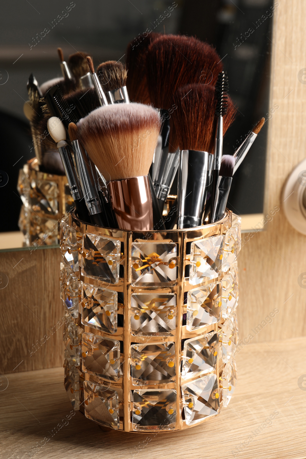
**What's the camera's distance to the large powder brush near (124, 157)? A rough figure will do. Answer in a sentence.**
It's 0.35 m away.

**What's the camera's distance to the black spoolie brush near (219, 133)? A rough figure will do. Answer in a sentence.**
It's 0.37 m away.

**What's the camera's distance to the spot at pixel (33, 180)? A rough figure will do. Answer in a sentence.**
It's 0.44 m away.

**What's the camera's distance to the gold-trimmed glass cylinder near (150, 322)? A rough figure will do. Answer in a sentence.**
It's 0.35 m away.

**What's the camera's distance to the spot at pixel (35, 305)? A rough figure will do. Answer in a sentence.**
It's 0.46 m away.

